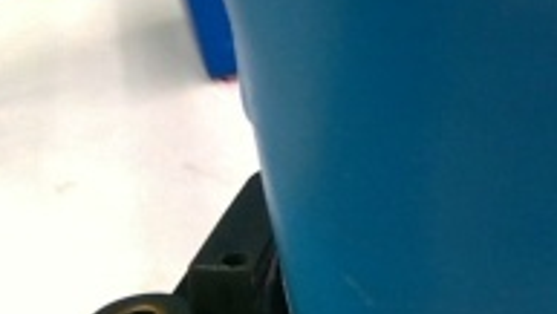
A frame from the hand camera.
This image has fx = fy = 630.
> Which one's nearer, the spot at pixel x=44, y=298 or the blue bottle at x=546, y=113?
blue bottle at x=546, y=113
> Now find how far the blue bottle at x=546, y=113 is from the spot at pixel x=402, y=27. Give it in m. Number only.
0.012
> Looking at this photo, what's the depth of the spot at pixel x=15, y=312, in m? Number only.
0.247
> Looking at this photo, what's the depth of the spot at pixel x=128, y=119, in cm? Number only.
34.0
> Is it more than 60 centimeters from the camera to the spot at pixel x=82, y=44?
no
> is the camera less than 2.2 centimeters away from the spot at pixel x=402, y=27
no
